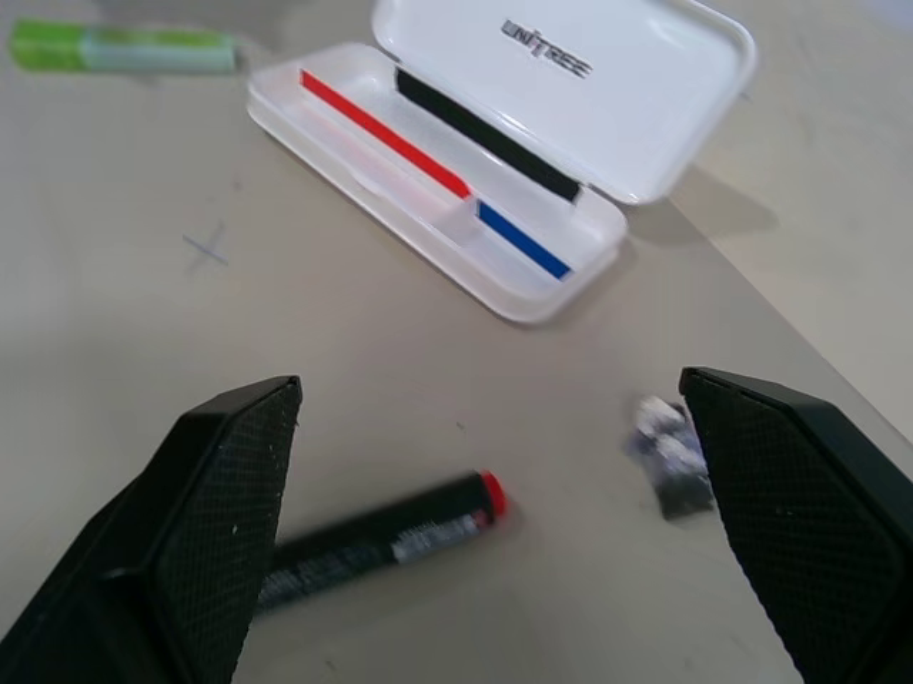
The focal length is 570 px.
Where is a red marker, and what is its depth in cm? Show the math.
Pixel: (374, 537)
Opposite edges: (366, 512), (385, 565)
Apparent span = sqrt((385 - 366)^2 + (565 - 512)^2) = 56 px
True span: about 1.7 cm
Distance from the camera = focal length * true span / apparent span = 570 * 1.7 / 56 = 17.3 cm
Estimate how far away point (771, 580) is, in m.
0.074
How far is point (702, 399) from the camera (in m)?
0.097
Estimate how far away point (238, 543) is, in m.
0.073
